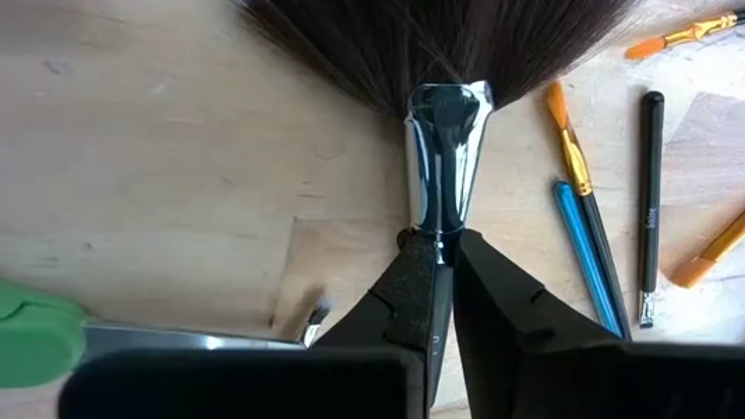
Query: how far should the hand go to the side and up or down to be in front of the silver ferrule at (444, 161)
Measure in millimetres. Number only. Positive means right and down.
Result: [+0, -25]
